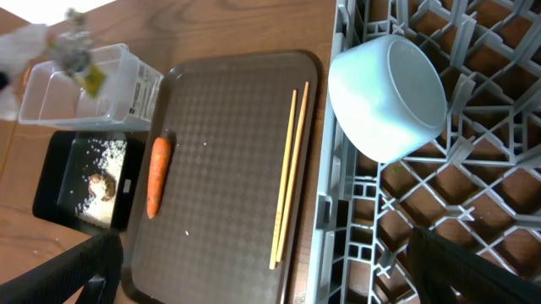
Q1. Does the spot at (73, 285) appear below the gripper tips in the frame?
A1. Yes.

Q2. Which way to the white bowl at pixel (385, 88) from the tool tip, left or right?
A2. Right.

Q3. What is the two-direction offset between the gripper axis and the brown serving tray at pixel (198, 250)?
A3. Left: 0.105 metres; down: 0.233 metres.

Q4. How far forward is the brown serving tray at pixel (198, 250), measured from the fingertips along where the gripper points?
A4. 0.236 metres.

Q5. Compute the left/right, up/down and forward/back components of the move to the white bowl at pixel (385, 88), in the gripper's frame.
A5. Right: 0.089 metres; up: 0.028 metres; forward: 0.138 metres.

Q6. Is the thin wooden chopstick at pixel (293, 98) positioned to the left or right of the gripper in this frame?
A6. Right.

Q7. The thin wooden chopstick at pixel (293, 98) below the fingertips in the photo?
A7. No.

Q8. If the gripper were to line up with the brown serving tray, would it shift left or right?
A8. Left.

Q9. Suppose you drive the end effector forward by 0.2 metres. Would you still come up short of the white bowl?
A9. No.

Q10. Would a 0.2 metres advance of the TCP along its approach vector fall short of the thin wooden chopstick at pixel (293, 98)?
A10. Yes.

